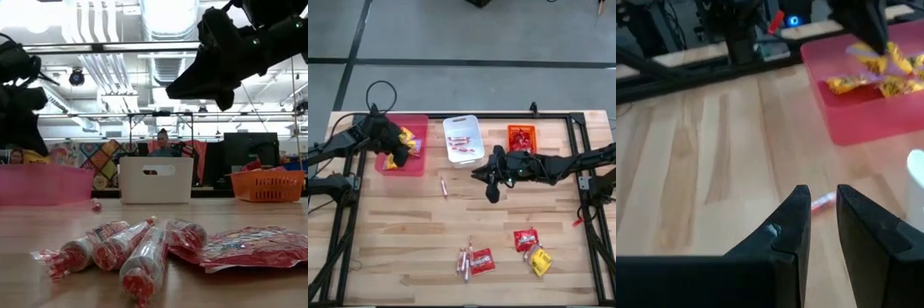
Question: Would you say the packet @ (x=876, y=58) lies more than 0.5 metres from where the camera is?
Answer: No

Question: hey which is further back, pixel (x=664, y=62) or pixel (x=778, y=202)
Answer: Pixel (x=664, y=62)

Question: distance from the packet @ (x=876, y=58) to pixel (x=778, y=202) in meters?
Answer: 0.207 metres

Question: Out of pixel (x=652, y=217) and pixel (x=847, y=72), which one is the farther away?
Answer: Pixel (x=847, y=72)

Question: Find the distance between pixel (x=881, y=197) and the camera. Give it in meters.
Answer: 0.287 metres

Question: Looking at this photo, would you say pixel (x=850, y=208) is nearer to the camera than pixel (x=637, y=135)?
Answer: Yes

